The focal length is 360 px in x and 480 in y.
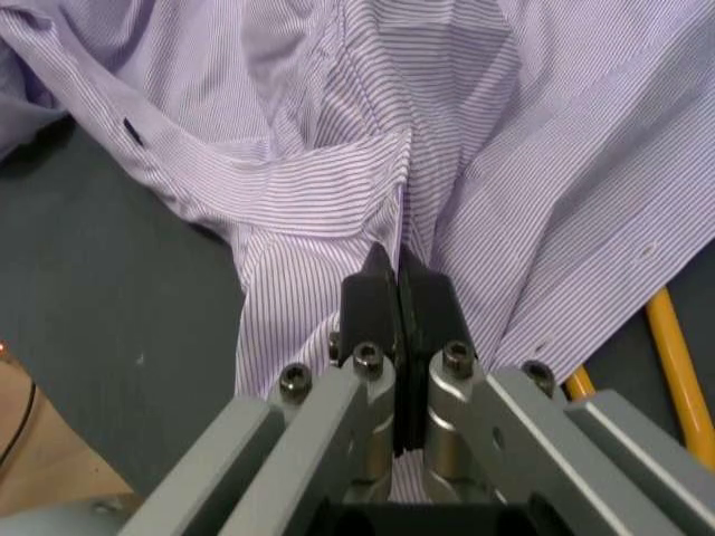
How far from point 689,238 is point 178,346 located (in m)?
0.299

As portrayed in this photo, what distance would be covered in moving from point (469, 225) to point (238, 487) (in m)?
0.156

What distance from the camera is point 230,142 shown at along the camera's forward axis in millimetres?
253

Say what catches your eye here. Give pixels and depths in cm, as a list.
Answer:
- thin shirt (280, 189): 20.3 cm

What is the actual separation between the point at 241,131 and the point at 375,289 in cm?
18.5

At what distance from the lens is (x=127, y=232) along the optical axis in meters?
0.277

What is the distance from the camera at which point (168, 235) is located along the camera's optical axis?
26.7cm

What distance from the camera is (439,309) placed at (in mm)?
109

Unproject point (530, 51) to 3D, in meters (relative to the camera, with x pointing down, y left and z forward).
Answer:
(-0.113, -0.122, 0.248)

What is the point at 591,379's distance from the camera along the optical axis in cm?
18.1

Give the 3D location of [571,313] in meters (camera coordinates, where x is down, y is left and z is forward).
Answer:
(0.016, -0.109, 0.180)

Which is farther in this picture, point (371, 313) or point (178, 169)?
point (178, 169)

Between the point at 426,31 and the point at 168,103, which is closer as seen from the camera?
the point at 426,31

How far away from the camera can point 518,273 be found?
18.2 cm

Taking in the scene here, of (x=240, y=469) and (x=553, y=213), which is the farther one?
(x=553, y=213)

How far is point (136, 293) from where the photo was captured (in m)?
0.260

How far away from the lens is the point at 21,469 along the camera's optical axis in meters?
0.750

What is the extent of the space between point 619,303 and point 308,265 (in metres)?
0.154
